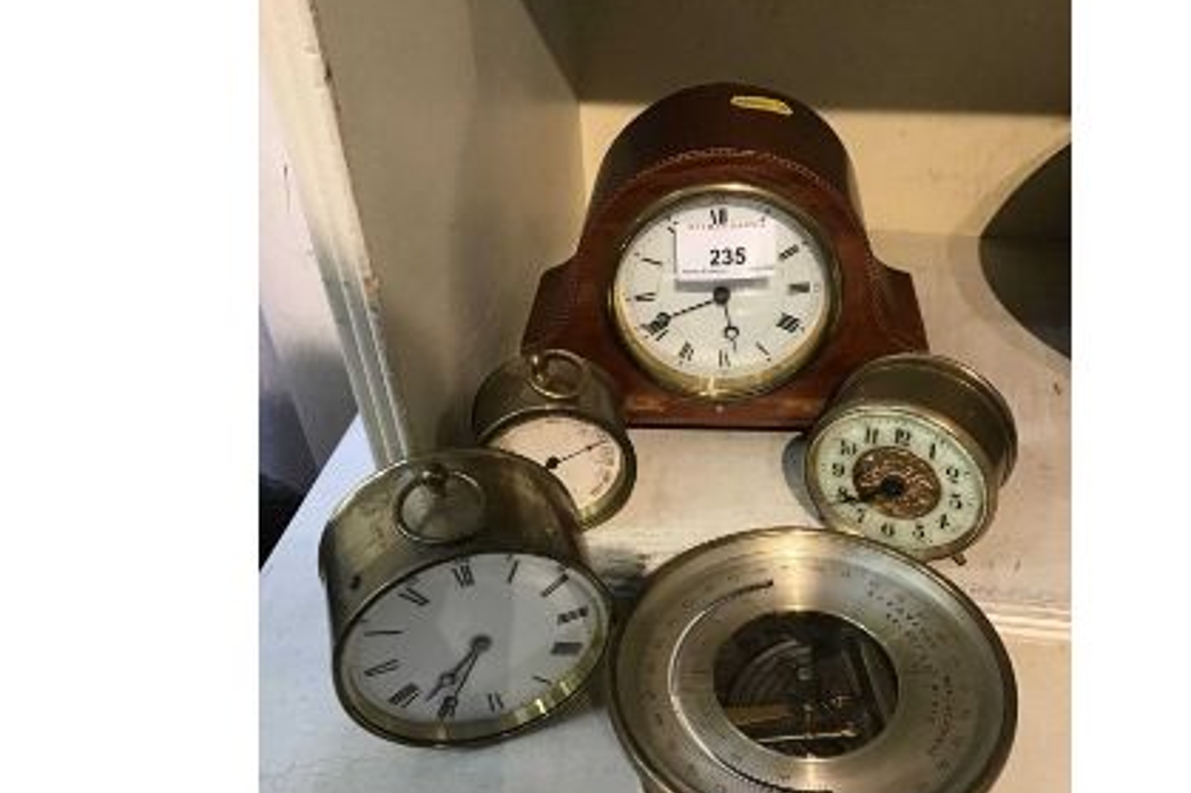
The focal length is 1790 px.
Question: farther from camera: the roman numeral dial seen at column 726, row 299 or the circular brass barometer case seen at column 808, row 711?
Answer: the roman numeral dial

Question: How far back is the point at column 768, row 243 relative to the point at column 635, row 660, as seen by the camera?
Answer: 11.2 cm

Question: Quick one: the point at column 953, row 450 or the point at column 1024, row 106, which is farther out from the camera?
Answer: the point at column 1024, row 106

